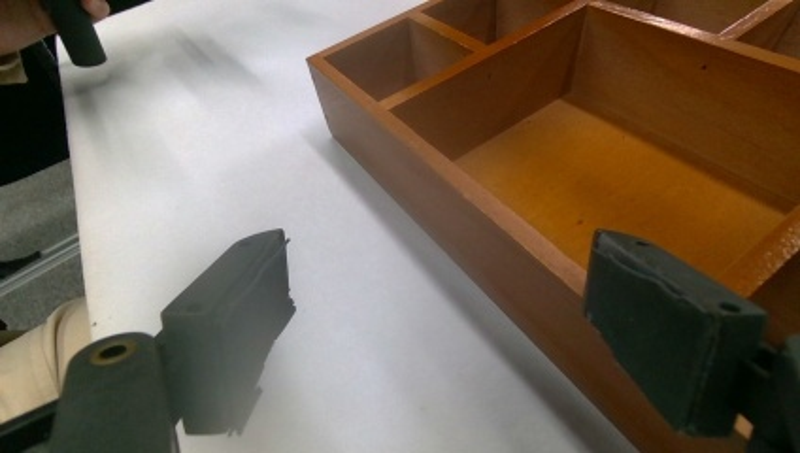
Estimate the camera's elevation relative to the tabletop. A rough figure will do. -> The camera is at 15 cm.
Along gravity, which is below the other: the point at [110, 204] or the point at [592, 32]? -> The point at [110, 204] is lower.
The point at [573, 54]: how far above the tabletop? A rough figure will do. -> Its height is 3 cm.
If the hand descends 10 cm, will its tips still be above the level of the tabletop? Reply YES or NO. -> NO
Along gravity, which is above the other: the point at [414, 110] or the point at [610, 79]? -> The point at [414, 110] is higher.
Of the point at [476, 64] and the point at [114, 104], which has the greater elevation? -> The point at [476, 64] is higher.
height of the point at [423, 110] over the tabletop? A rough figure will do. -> It's 4 cm up.
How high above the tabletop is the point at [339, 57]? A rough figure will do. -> Its height is 5 cm.
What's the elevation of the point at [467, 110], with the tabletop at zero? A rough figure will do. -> It's 3 cm up.
